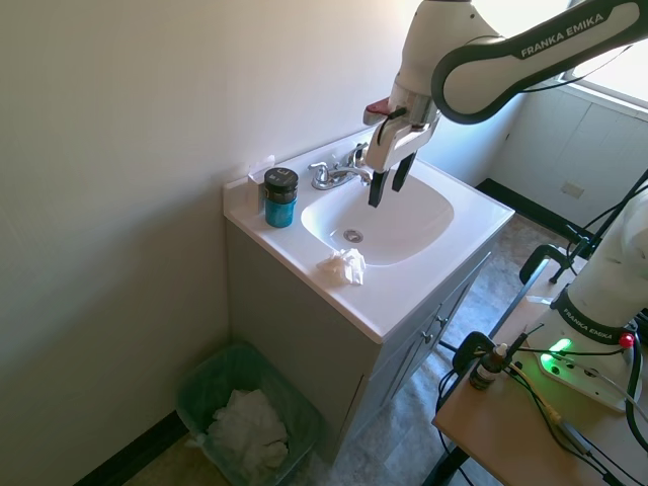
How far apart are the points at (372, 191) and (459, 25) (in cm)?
29.3
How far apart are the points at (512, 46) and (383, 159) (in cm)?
23.3
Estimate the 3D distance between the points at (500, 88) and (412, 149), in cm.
23.8
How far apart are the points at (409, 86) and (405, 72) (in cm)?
2.3
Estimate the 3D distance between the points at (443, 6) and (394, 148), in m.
0.206
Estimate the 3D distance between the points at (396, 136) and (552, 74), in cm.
22.3
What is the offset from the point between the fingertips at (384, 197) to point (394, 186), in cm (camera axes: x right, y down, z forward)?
2.4, -2.5, 2.2
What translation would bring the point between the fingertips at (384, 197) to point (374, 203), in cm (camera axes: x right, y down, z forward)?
-2.5, 1.4, -4.1
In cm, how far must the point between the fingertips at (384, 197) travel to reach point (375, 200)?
5.3
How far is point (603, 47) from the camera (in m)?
0.441
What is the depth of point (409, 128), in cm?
65.4
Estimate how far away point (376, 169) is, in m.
0.650
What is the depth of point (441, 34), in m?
0.560
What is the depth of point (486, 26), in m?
0.556
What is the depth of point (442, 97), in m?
0.524
